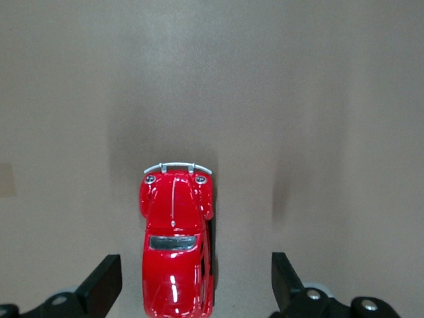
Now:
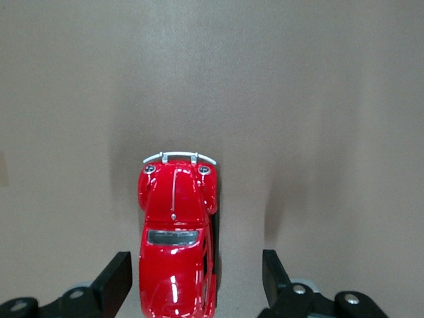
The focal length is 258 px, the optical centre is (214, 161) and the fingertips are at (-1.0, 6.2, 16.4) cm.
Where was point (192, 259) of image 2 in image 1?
[191, 262]
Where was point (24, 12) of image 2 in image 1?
[29, 33]
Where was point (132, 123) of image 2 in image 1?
[132, 135]
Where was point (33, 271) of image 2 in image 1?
[40, 275]
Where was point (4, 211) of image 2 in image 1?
[12, 219]
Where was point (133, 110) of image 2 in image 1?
[133, 124]
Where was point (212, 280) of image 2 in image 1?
[209, 281]
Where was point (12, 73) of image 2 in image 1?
[18, 90]
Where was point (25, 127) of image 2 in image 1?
[31, 140]
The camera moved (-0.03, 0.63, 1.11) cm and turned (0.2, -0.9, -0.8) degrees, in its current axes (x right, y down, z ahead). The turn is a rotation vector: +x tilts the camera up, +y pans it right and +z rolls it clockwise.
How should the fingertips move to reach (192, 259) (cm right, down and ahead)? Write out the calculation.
Match in image 1: (191, 262)
Lens distortion: small
Corrected for the turn = (191, 262) rotated by (-0.2, 0.9, 0.8) degrees = (194, 263)
Shift in y = 263 - 259 = 4 px, too small to triangulate
Estimated depth ≈ 12.6 cm
Right of the camera = (x - centre x) × depth / focal length = (192 - 214) × 12.6 / 258 = -1.1 cm
Down from the camera = (y - centre y) × depth / focal length = (259 - 161) × 12.6 / 258 = 4.8 cm
From the fingertips = (right, down, depth) - fingertips = (-1.1, 4.8, 12.6) - (-1.0, 6.2, 16.4) = (-0.1, -1.4, -3.8) cm
If I closed now, would that point be between the fingertips? maybe
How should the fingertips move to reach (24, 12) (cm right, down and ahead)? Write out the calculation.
Match in image 1: (29, 33)
Lens distortion: small
Corrected for the turn = (29, 33) rotated by (-0.2, 0.9, 0.8) degrees = (37, 33)
Shift in y = 33 - 12 = 21 px
Pixels from centre = 33 - 161 = -128 px
Depth = (focal length × move down - pixels from centre × move ahead) / shift = (258 × 0.63 - (-128) × 1.11) / 21 = (162.54 - (-142.08)) / 21 = 304.62 / 21 = 14.5 cm
Right of the camera ≈ -10.8 cm
Down from the camera ≈ -8.5 cm
From the fingertips = (right, down, depth) - fingertips = (-10.8, -8.5, 14.5) - (-1.0, 6.2, 16.4) = (-9.8, -14.7, -1.9) cm
If I closed now, would that point be between the fingertips? no
